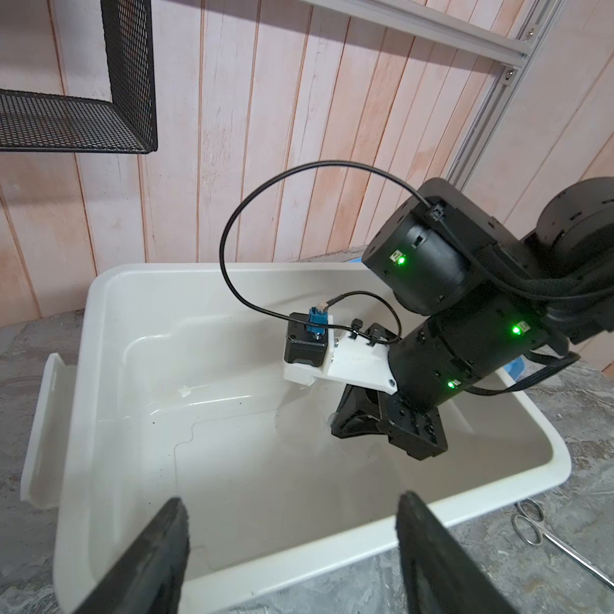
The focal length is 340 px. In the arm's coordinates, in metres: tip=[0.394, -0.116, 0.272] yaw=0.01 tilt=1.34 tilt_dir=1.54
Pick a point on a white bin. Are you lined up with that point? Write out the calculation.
White bin: pixel (193, 423)
Going straight down, the gripper lands at: (252, 606)
Offset right in the image ≈ -0.062 m
Offset up in the image ≈ 0.184 m
Image right, in the arm's axes = (cos(yaw), sin(yaw)) = (cos(0.01), sin(0.01)) = (1.000, 0.010)
Image up, in the arm's axes = (-sin(yaw), cos(yaw)) = (-0.010, 1.000)
Move = offset right × image right + offset up × image up = -0.062 × (1.000, 0.010) + 0.184 × (-0.010, 1.000) = (-0.064, 0.183) m
Target = tip + move = (0.394, -0.116) + (-0.064, 0.183) = (0.330, 0.067) m
Length of the move = √((-0.064)² + 0.183²) = 0.194 m
Lined up (within 0.02 m)? 0.194 ≥ 0.02, so no
